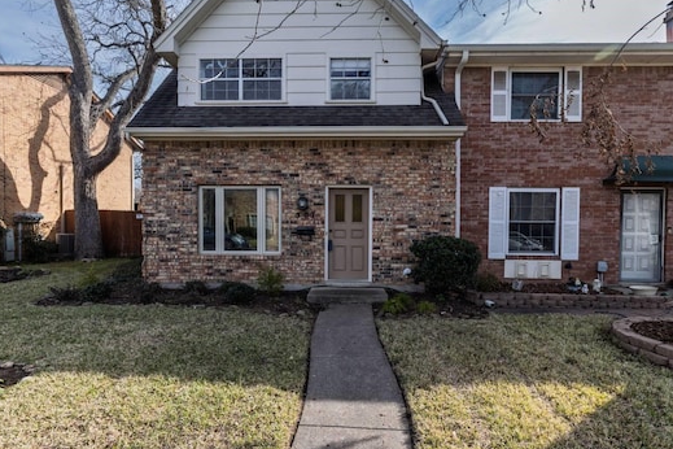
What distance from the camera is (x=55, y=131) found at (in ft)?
51.1

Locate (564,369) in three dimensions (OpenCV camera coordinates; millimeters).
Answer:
(2515, 1595, 4142)

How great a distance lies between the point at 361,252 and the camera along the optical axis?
824cm

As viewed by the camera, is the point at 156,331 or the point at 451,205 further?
the point at 451,205

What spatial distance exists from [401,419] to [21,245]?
15362 millimetres

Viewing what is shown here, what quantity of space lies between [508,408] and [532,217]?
6399 mm

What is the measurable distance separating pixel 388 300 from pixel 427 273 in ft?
3.26

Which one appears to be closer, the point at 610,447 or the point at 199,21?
the point at 610,447

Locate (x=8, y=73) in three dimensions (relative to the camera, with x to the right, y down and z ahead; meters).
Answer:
(-11.27, -5.18, 13.51)

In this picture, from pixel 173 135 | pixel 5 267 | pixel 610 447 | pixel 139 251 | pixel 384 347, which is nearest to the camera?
pixel 610 447

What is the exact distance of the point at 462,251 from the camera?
713 centimetres

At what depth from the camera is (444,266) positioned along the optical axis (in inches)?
277

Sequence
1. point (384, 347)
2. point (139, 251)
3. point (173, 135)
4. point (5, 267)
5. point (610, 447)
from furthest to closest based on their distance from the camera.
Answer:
point (139, 251)
point (5, 267)
point (173, 135)
point (384, 347)
point (610, 447)

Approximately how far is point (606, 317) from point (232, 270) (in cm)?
702

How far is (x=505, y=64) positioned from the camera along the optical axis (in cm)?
851

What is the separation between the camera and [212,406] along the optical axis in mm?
3245

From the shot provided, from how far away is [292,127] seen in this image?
7.71m

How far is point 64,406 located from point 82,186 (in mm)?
12519

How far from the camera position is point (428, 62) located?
8.98 meters

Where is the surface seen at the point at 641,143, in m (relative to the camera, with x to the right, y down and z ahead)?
(6.70, -1.77, 8.41)

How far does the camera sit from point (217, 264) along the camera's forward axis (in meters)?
8.28

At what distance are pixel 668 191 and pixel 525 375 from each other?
7425mm

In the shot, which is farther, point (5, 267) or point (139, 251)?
point (139, 251)
